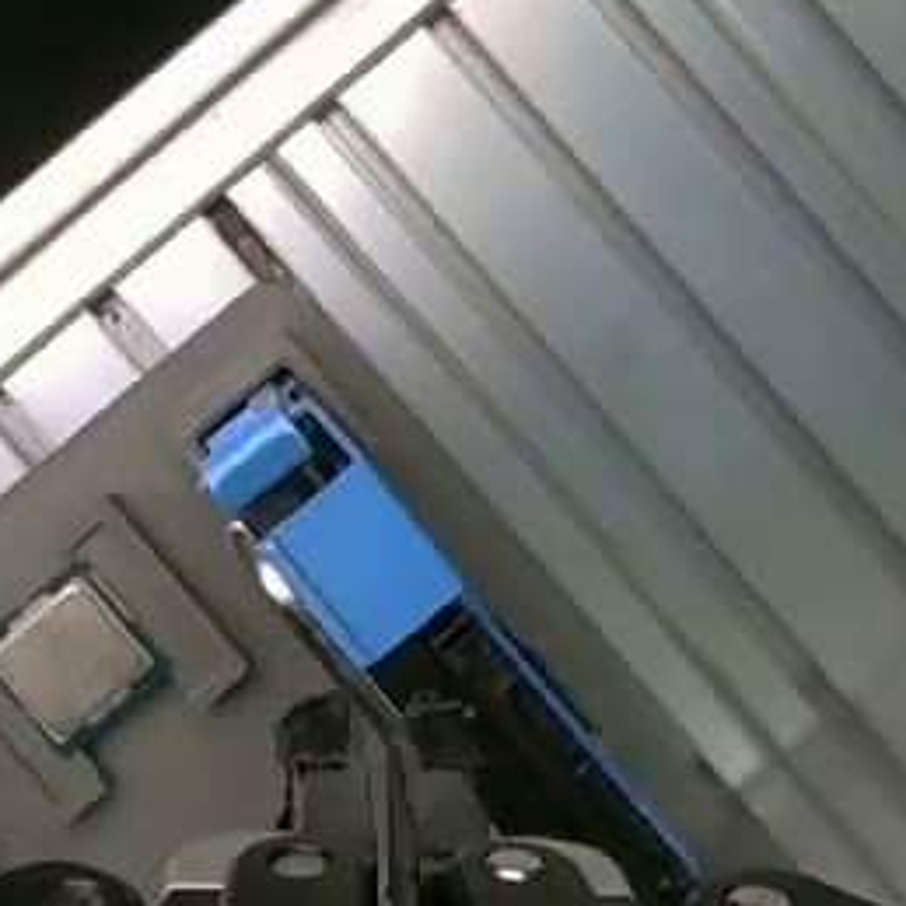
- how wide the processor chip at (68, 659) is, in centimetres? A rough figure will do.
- 3 cm
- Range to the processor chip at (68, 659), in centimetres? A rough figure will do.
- 35 cm
